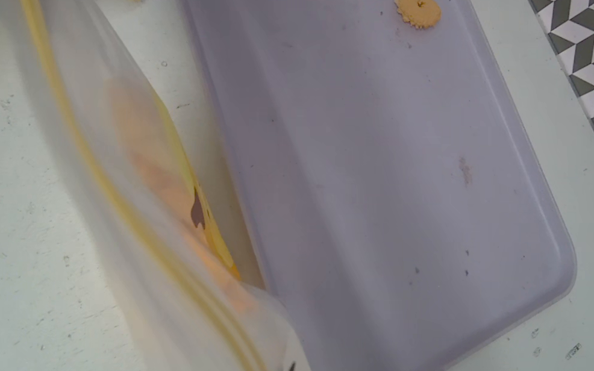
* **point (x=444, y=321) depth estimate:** 13 in
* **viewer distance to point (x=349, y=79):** 14 in
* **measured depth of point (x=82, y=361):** 8 in
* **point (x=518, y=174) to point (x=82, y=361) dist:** 16 in
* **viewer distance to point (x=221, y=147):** 11 in
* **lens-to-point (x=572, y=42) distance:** 18 in
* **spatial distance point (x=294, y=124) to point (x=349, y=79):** 3 in
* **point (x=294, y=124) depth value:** 12 in
